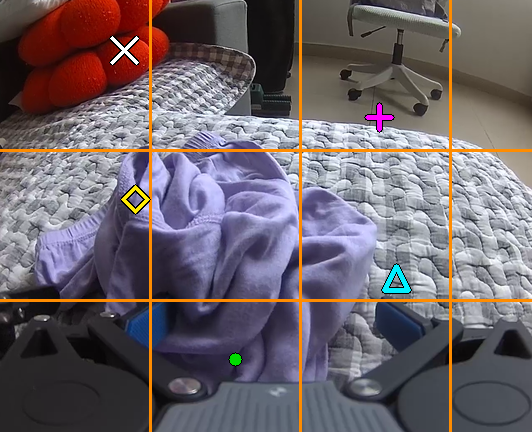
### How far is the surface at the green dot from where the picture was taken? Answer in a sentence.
The camera's distance to the surface at the green dot comes out to 5.3 in.

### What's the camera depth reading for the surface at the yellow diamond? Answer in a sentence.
The camera is separated from the surface at the yellow diamond by 5.4 in.

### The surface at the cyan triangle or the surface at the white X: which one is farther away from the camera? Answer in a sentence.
In this photo, of the surface at the cyan triangle and the surface at the white X, the more distant one is the surface at the white X.

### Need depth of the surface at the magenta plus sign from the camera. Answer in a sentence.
The depth of the surface at the magenta plus sign is 48.1 in.

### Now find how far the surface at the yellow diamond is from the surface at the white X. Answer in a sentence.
A straight line from the surface at the white X to the surface at the yellow diamond would be 20.8 in long.

